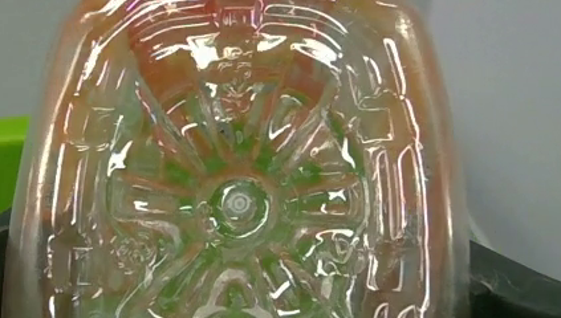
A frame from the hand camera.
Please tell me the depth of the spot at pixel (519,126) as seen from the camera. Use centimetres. 60.7 centimetres
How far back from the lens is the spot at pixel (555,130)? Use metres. 0.560 metres
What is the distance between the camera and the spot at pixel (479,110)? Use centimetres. 66.1 centimetres
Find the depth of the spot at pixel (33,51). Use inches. 21.0 inches
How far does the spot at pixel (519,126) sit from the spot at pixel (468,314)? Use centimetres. 57.3 centimetres
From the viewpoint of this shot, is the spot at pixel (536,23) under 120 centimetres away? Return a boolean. true
